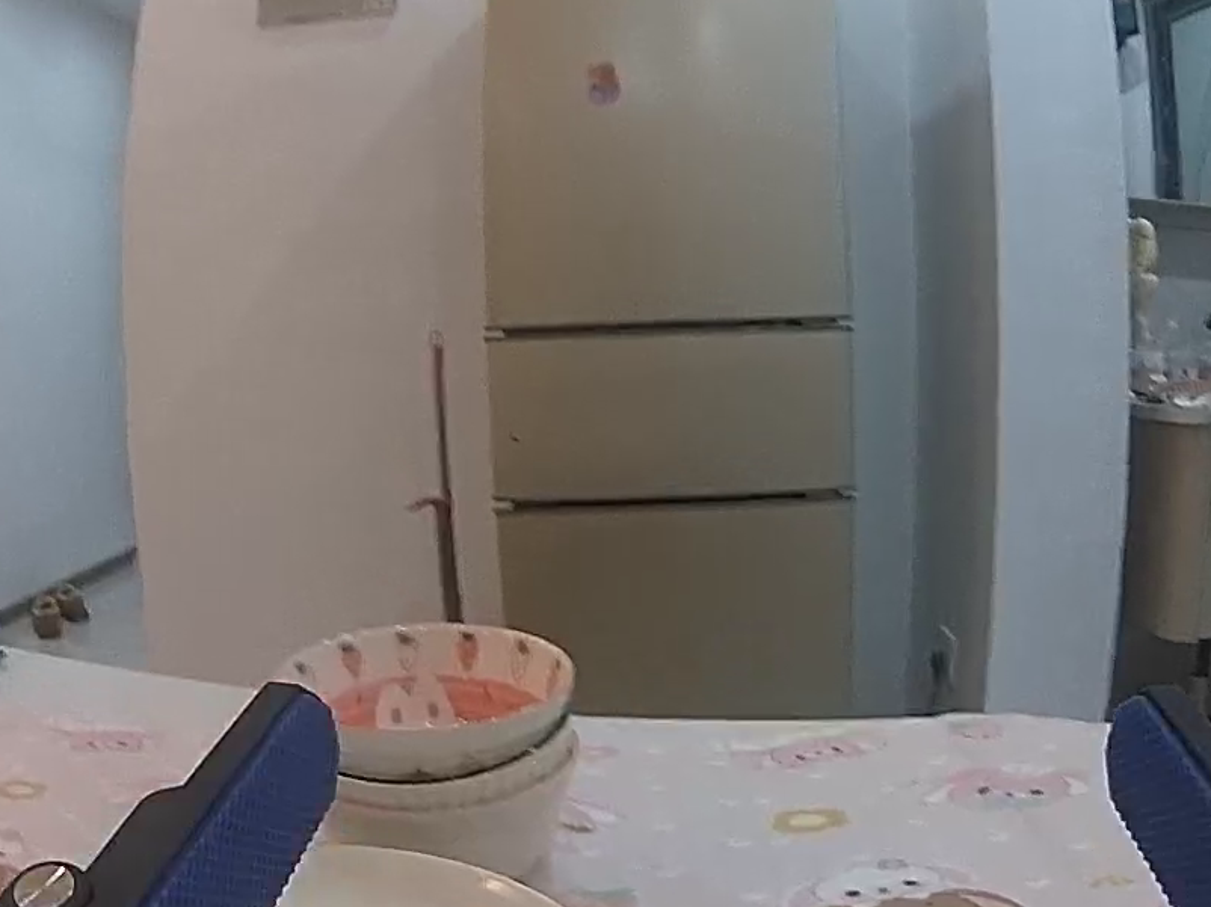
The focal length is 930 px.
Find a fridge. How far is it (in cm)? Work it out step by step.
Position in the image: (663, 154)
Endpoints: (487, 268), (848, 264)
Span in pixels = sqrt((848 - 487)^2 + (268 - 264)^2) = 361 px
Real span: about 49.7 cm
Distance = focal length * real span / span in pixels = 930 * 49.7 / 361 = 128.0 cm
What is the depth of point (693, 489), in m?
1.276
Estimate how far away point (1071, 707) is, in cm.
143.7
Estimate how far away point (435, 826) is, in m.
0.288
